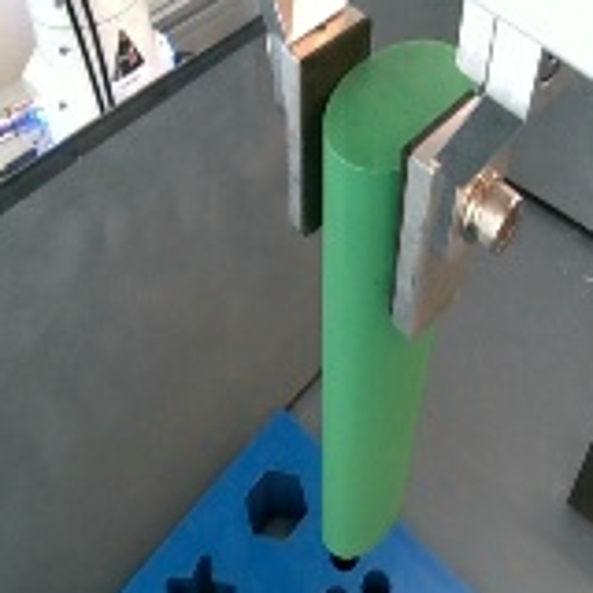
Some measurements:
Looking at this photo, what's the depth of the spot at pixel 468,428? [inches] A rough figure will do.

Approx. 19 in.

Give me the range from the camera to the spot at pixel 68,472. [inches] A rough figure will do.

Approx. 16 in.

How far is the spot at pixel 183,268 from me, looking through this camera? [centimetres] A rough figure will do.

Approx. 46 cm.

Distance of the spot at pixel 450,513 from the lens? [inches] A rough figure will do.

Approx. 17 in.

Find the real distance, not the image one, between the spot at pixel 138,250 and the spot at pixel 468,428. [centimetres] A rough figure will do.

Approx. 28 cm.

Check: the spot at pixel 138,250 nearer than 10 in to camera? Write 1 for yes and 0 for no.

0

